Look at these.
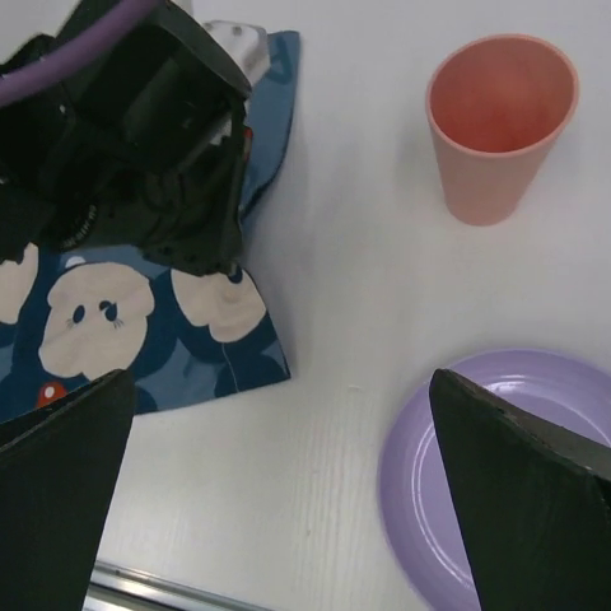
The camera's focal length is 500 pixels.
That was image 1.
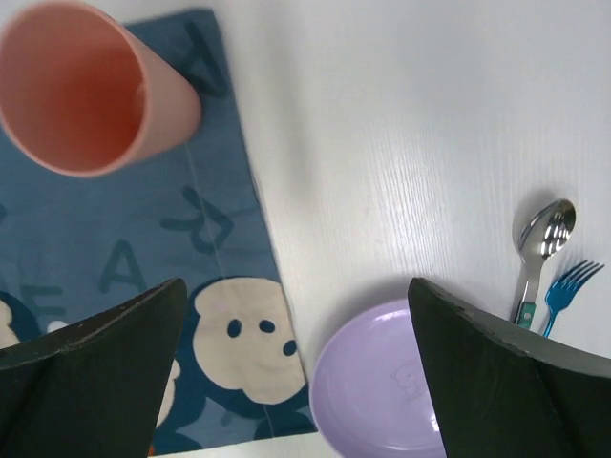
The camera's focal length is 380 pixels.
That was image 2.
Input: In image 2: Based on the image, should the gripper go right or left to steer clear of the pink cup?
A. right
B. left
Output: A
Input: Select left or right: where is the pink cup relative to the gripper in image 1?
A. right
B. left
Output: A
